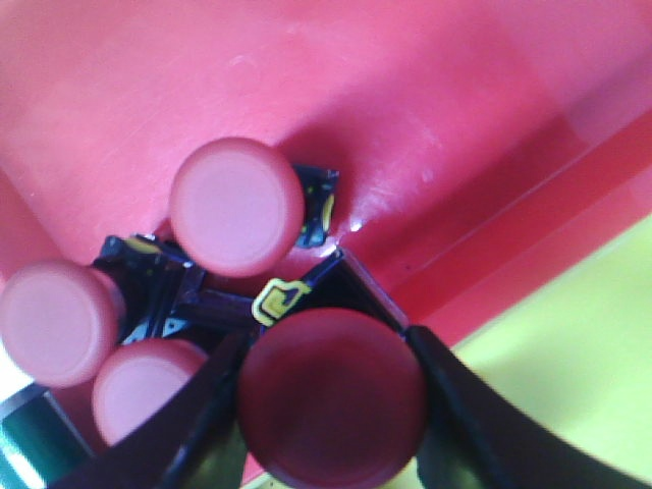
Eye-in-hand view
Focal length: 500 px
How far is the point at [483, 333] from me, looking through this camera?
20.8cm.
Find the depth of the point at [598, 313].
20.1cm.
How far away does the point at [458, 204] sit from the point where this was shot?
20.2cm.
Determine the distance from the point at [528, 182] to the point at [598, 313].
5.9cm.
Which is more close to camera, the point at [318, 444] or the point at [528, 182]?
The point at [318, 444].
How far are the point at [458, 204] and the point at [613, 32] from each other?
8.4cm.
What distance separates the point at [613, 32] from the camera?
18.7cm.
